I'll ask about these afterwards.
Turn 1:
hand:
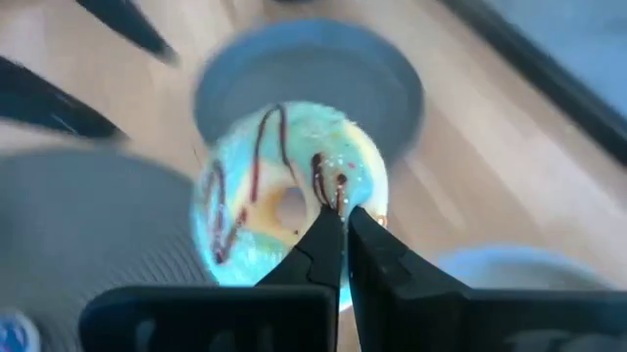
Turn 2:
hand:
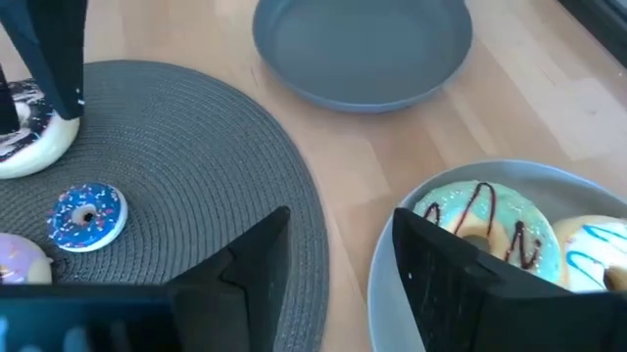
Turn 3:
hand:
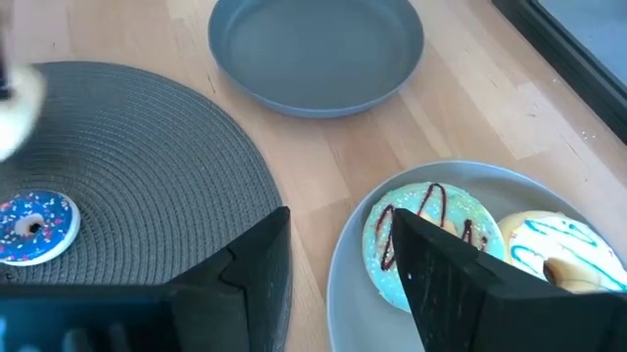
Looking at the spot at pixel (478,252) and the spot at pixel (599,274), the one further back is the spot at pixel (599,274).
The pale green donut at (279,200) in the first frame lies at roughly 11.7 cm from the camera.
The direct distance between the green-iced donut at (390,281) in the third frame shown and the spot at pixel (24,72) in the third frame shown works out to 27.5 cm.
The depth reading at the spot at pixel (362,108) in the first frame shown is 28.0 cm.
